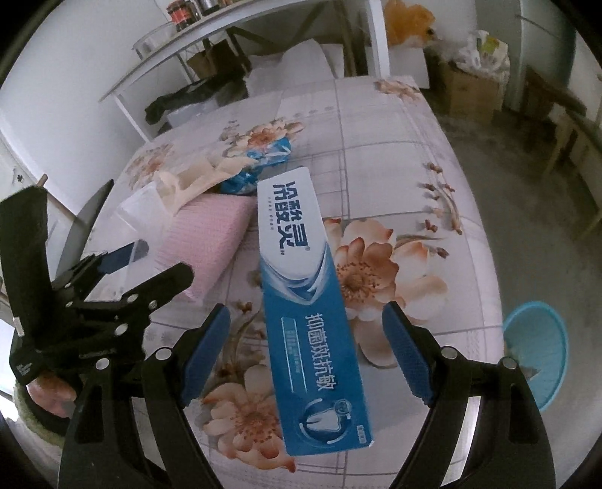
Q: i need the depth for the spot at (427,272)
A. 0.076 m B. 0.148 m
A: B. 0.148 m
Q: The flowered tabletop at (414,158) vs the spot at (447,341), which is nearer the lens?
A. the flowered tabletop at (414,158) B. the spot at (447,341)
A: B. the spot at (447,341)
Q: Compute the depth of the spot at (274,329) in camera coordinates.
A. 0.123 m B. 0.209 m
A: A. 0.123 m
